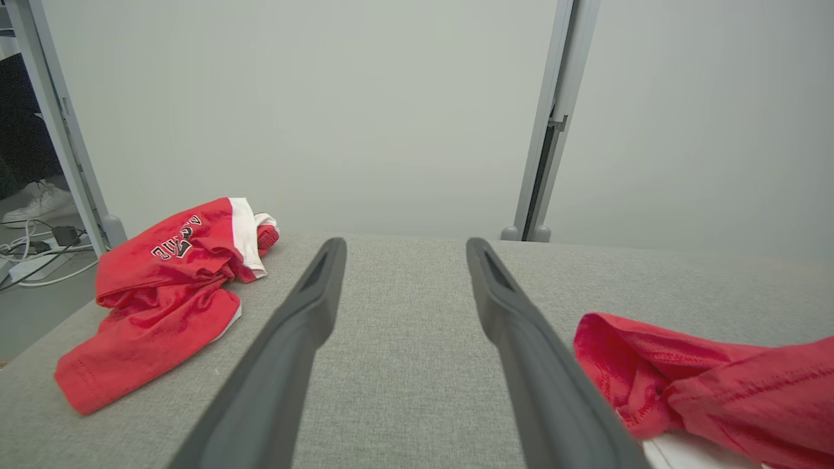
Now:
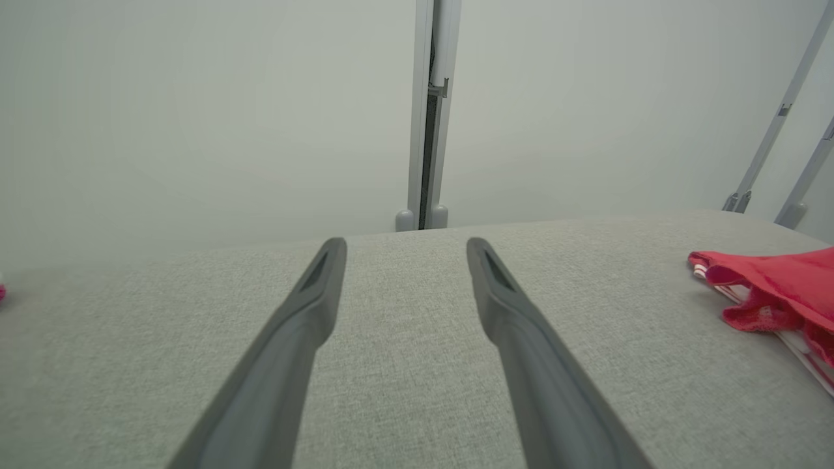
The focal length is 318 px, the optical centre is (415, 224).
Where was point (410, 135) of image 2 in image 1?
[526, 161]
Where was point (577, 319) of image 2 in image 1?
[673, 319]
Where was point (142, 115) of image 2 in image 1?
[329, 132]
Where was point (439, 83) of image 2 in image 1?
[558, 119]
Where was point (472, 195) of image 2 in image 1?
[575, 219]
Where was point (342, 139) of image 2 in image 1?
[469, 160]
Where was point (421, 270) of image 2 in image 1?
[546, 268]
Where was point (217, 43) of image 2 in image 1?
[390, 84]
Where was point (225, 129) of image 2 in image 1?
[383, 146]
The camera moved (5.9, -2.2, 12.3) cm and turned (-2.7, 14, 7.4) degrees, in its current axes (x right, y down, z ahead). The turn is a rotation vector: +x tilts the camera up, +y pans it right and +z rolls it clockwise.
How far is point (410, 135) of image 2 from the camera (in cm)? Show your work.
In image 1: (526, 161)
Lens distortion: small
Without the rotation = (526, 161) rotated by (2.7, -14, -7.4) degrees = (436, 140)
Shift in x = 436 - 410 = 26 px
Pixels from centre = 436 - 415 = 21 px
Depth = (focal length * move right - pixels from centre * move ahead) / shift = (318 * 5.9 - 21 * 12.3) / 26 = (1876.2 - 258.3) / 26 = 1617.9 / 26 = 62.2 cm
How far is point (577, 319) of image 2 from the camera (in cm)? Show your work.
In image 1: (673, 319)
Lens distortion: small
Without the rotation = (673, 319) rotated by (2.7, -14, -7.4) degrees = (569, 266)
Shift in y = 266 - 319 = -53 px
Pixels from centre = 266 - 224 = 42 px
Depth = (focal length * move down - pixels from centre * move ahead) / shift = (318 * (-2.2) - 42 * 12.3) / (-53) = (-699.6 - 516.6) / (-53) = -1216.2 / (-53) = 22.9 cm
